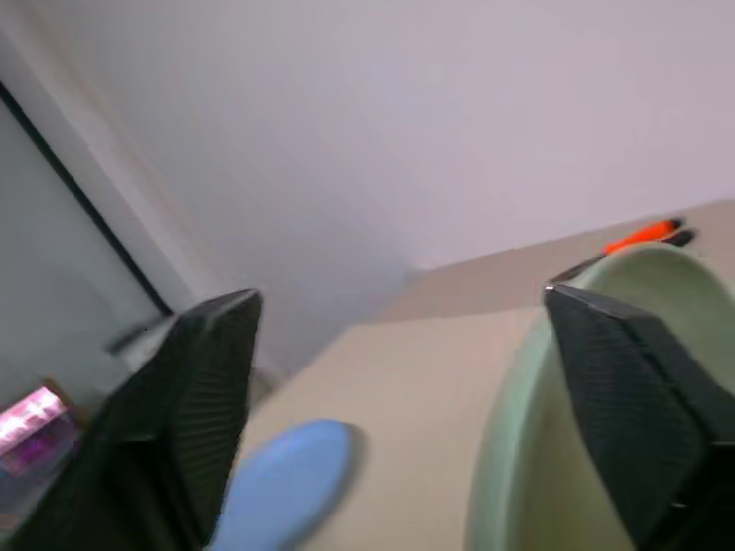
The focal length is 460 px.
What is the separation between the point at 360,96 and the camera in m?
0.794

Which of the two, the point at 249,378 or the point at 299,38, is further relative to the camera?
the point at 299,38

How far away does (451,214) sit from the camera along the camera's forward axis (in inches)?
31.81

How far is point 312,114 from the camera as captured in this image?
86.7 cm

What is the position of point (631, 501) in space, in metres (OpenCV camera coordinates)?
(0.043, 0.036, 0.072)

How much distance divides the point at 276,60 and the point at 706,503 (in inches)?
36.28

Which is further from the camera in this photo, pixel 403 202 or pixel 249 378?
pixel 403 202

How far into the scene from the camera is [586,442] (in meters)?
0.087

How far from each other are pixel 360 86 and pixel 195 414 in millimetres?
798

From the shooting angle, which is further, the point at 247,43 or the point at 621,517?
the point at 247,43

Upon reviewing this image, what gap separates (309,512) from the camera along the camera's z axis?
16.76 inches

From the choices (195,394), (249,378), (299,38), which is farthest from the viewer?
(299,38)

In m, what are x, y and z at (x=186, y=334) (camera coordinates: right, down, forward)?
(-0.028, 0.010, 0.072)

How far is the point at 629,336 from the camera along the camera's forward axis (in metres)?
0.072

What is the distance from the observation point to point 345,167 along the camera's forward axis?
88.8 centimetres

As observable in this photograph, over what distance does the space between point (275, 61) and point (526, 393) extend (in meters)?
0.888

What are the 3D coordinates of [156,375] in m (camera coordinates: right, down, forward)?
(-0.030, 0.015, 0.065)

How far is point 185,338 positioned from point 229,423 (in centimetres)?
1.9

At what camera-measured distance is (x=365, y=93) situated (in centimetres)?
78.5

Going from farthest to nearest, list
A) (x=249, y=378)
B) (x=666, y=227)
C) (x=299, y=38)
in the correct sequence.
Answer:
1. (x=299, y=38)
2. (x=666, y=227)
3. (x=249, y=378)

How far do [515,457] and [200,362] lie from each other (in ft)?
0.217

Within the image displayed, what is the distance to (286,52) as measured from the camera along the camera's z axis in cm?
82.5

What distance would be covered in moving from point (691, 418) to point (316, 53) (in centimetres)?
85.1
